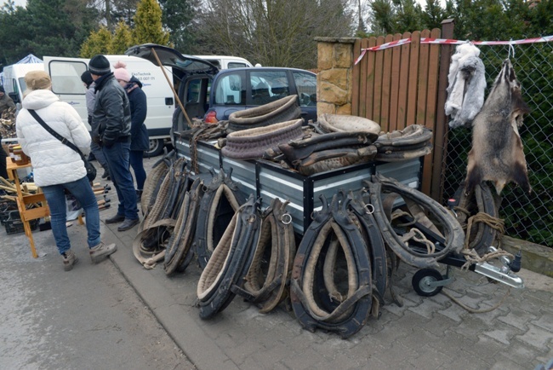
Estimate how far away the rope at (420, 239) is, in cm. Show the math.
Endpoints: (409, 231), (433, 253)
Real span ≈ 25.4 cm
Apparent span = √((433 - 409)² + (253 - 231)²) = 33 px
Focal length ≈ 410 px
Depth = focal length × real span / apparent span = 410 × 25.4 / 33 = 315.6 cm
